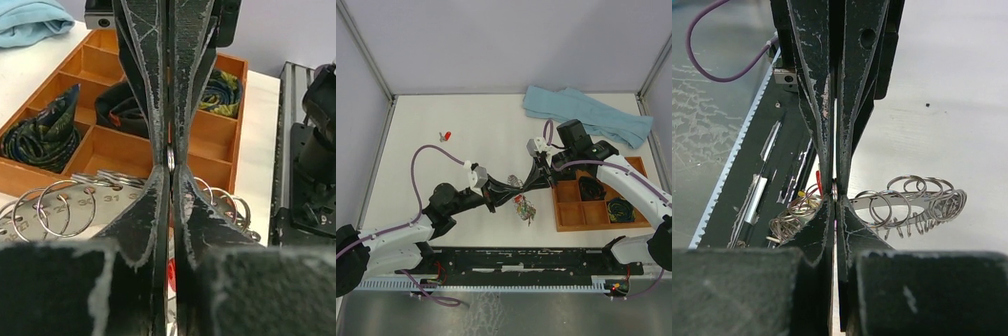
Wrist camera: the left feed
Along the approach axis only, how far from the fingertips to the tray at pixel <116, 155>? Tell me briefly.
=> The axial distance from the jaws to the tray at pixel <116, 155> is 17.6 centimetres.
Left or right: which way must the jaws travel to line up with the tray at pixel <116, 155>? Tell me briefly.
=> With the gripper as reference, the tray at pixel <116, 155> sits to the left.
